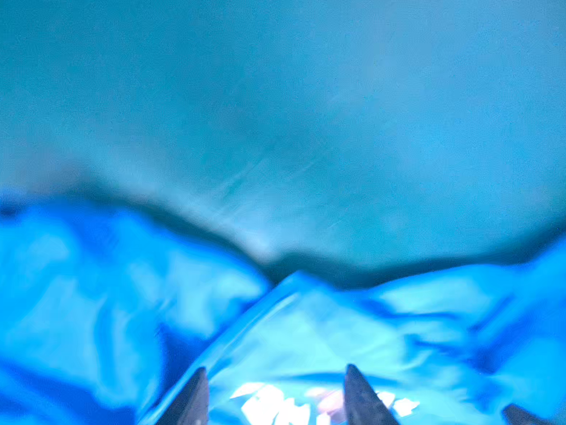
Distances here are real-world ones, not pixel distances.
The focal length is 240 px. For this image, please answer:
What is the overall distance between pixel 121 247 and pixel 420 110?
9.17 inches

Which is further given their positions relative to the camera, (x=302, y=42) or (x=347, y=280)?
(x=347, y=280)

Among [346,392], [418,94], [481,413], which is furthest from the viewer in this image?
[481,413]

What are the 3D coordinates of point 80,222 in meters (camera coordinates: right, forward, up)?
(-0.123, 0.145, -0.006)

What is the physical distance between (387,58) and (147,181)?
0.183m

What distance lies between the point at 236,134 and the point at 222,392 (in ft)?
0.585

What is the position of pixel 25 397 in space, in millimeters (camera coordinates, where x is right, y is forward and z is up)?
(-172, 154, -115)

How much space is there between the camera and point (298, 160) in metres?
0.176

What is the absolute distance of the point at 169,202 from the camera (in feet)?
0.527

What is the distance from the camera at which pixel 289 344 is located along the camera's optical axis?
0.177 metres

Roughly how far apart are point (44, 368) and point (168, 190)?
141 millimetres

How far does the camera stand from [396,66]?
0.586 feet

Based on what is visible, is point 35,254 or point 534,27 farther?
point 534,27

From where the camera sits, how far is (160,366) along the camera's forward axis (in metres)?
0.167

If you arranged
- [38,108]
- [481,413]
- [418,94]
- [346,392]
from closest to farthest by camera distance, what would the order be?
[346,392], [38,108], [418,94], [481,413]

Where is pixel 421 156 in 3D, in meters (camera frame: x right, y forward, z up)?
(0.112, 0.200, 0.042)

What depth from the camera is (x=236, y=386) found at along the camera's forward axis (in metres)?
0.182

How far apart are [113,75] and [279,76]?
0.321 ft

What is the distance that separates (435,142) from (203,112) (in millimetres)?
180

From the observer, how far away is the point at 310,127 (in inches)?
6.81

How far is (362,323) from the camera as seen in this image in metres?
0.181

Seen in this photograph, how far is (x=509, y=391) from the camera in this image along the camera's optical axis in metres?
0.218

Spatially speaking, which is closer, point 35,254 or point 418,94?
point 35,254
